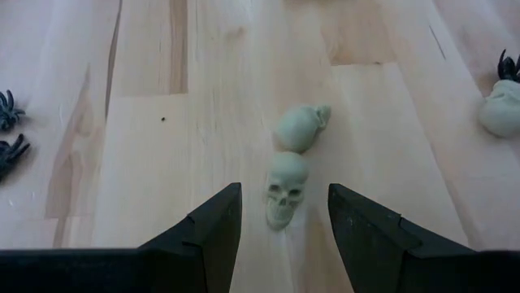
Carrying the black spider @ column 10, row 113 to the pale cream-green skull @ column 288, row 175 means a horizontal move to the right in the frame.
Vertical direction in the photo, the black spider to the pale cream-green skull: down.
